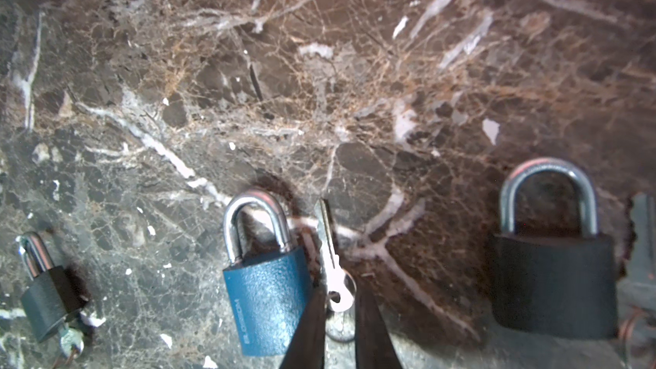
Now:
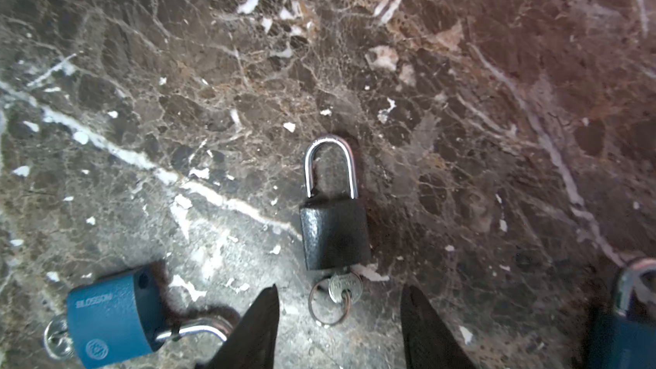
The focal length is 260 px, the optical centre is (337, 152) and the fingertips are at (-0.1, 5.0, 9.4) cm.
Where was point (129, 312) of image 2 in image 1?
out of view
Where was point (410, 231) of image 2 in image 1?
[101, 273]
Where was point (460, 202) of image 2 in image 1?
[119, 230]
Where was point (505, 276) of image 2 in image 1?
[170, 273]
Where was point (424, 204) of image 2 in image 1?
[101, 245]
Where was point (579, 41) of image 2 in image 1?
[135, 41]
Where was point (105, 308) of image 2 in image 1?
out of view
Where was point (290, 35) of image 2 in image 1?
out of view
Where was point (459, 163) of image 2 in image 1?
[107, 199]
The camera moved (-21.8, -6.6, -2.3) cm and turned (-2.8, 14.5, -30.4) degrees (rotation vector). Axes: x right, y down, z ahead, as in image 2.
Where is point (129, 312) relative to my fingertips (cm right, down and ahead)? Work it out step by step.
Same point in image 1: out of view, so can't triangulate
Depth: about 12.1 cm
Right of the camera: about -9.7 cm
Down from the camera: about 7.0 cm
From the fingertips = (right, down, depth) - fingertips = (-9.7, 7.0, 12.1) - (-0.1, 5.0, 9.4) = (-9.6, 2.0, 2.7) cm
Between the fingers? no
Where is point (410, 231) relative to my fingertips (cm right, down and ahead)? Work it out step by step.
Same point in image 1: (101, 273)
Lens distortion: small
Without the rotation = (101, 273) rotated by (2.8, -14.5, 30.4) degrees = (-96, 96)
Shift in x = -96 - 410 = -506 px
Pixels from centre = -96 - 337 = -433 px
Depth = (focal length * move right - pixels from centre * move ahead) / shift = (260 * (-21.8) - (-433) * (-2.3)) / (-506) = (-5668 - 995.9) / (-506) = -6663.9 / (-506) = 13.2 cm
Right of the camera: about 3.7 cm
Down from the camera: about 3.7 cm
From the fingertips = (right, down, depth) - fingertips = (3.7, 3.7, 13.2) - (-0.1, 5.0, 9.4) = (3.8, -1.3, 3.8) cm
Between the fingers? no
